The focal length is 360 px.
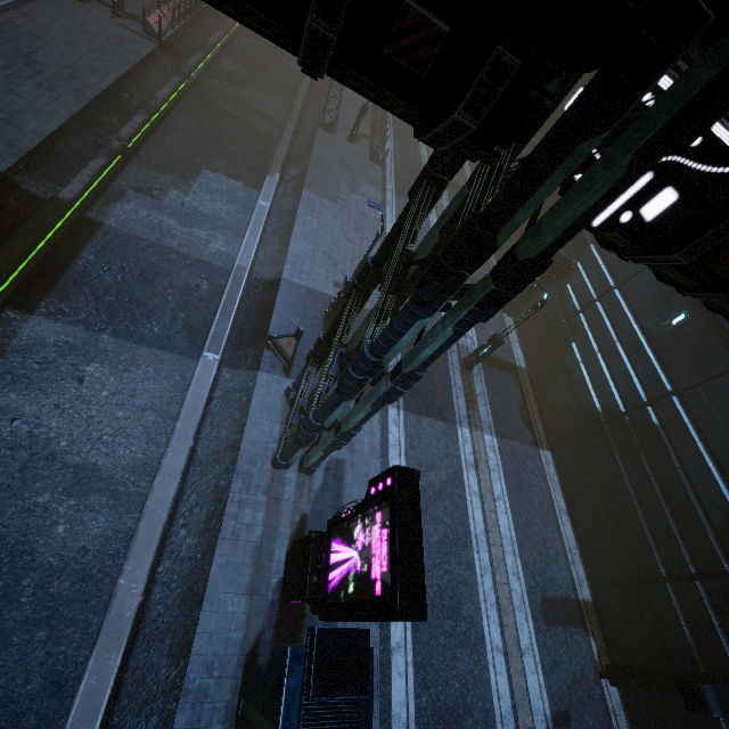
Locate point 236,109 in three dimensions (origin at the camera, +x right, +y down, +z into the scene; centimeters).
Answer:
(-837, -1662, 2380)

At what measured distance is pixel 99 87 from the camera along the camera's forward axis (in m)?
17.3

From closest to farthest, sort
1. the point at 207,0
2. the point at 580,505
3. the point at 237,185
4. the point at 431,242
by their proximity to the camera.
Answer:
1. the point at 207,0
2. the point at 431,242
3. the point at 580,505
4. the point at 237,185

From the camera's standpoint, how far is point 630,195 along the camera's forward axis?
4.33 metres

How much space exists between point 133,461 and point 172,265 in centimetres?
831

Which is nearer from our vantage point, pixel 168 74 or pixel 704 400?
pixel 704 400

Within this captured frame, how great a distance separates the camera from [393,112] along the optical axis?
3838 millimetres

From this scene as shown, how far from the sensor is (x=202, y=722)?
8008 millimetres

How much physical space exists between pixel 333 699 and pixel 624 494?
13.7 m

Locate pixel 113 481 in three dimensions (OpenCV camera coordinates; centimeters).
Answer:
(-721, 335, 1046)

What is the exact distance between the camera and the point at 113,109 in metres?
17.9

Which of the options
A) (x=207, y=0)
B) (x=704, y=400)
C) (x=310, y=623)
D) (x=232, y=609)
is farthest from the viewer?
(x=704, y=400)

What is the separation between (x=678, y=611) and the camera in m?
12.1

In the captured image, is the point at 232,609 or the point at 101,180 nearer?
the point at 232,609

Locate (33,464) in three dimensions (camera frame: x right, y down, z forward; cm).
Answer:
(-895, 270, 986)

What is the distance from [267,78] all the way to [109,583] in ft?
110

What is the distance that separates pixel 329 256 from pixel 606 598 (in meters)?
18.9

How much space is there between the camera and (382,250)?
26.1 feet

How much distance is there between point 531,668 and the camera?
12008mm

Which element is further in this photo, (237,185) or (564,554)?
(237,185)

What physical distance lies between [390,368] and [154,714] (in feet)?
41.3

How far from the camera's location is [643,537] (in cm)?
1359

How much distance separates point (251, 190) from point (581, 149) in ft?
65.1
